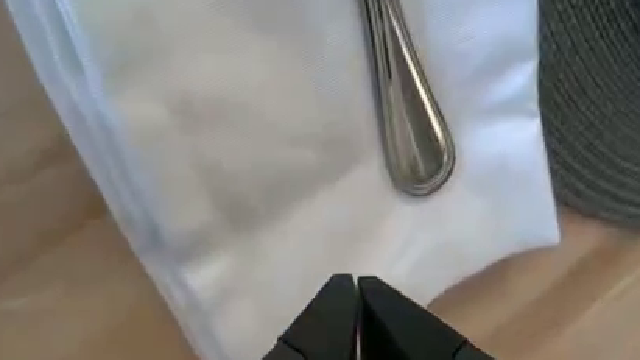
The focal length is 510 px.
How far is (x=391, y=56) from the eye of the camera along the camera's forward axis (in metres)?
0.14

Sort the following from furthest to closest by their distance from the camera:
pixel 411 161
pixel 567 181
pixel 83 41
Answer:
pixel 567 181
pixel 411 161
pixel 83 41

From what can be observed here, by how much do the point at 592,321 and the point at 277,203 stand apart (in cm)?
18.3

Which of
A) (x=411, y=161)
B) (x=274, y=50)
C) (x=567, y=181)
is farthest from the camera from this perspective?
(x=567, y=181)

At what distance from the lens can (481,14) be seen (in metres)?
0.15

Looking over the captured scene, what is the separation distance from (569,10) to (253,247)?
0.13 meters

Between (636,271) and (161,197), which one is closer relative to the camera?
(161,197)

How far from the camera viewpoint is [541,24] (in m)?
0.16

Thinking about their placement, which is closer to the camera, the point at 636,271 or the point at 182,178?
the point at 182,178

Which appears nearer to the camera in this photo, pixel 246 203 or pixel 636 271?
pixel 246 203

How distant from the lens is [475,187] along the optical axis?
0.554ft

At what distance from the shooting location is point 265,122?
128 mm

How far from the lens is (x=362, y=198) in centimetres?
14.9

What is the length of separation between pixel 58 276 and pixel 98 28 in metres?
0.06

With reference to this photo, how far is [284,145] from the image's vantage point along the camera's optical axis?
0.434 ft

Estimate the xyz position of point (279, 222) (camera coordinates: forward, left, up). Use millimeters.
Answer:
(138, 11, -12)

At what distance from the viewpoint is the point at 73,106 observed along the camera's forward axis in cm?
10.8

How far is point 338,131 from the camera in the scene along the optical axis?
13.9 cm

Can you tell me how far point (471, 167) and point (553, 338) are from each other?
11.2cm

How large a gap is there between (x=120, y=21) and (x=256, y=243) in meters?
0.06

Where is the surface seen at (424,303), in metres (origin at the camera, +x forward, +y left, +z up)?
(0.174, -0.036, -0.043)

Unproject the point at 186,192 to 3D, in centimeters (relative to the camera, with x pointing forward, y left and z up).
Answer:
(12.3, 3.3, -0.3)

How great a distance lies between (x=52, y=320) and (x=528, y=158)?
0.498ft
